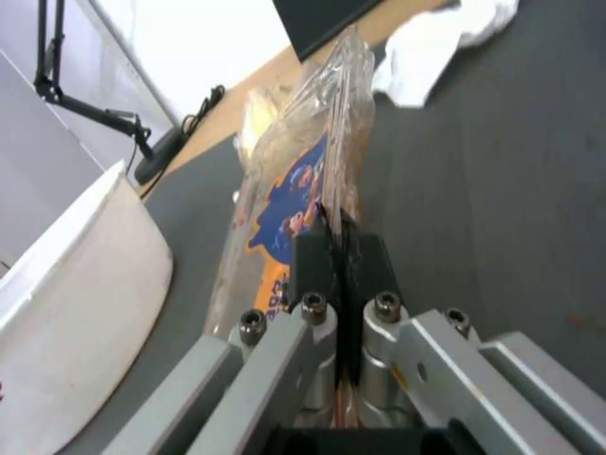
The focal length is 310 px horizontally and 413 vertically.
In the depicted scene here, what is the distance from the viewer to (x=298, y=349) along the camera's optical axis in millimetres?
76

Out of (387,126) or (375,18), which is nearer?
(387,126)

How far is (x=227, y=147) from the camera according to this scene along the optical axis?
1.595ft

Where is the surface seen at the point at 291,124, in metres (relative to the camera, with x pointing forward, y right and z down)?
(0.197, -0.008, -0.050)

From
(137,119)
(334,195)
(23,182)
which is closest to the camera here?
(334,195)

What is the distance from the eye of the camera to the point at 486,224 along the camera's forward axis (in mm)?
163

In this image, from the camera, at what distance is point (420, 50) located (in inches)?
10.26

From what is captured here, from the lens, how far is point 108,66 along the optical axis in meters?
0.855

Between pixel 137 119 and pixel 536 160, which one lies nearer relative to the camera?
pixel 536 160

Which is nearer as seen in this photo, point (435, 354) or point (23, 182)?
point (435, 354)

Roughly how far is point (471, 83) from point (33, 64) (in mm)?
1211

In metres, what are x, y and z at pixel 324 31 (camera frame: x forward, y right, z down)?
(0.491, 0.032, -0.237)

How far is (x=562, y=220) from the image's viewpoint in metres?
0.142

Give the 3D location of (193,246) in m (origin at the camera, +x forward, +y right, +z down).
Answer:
(0.350, -0.126, 0.015)

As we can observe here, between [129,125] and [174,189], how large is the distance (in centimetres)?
30.2

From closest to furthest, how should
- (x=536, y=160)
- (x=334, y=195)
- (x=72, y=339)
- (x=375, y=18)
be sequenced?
(x=334, y=195) → (x=536, y=160) → (x=72, y=339) → (x=375, y=18)

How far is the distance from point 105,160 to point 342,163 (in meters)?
1.200

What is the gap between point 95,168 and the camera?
43.15 inches

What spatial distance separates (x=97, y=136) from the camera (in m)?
1.034

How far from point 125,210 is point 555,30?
13.83 inches

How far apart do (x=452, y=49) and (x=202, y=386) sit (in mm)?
254

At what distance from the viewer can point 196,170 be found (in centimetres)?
51.7

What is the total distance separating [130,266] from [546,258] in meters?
0.289
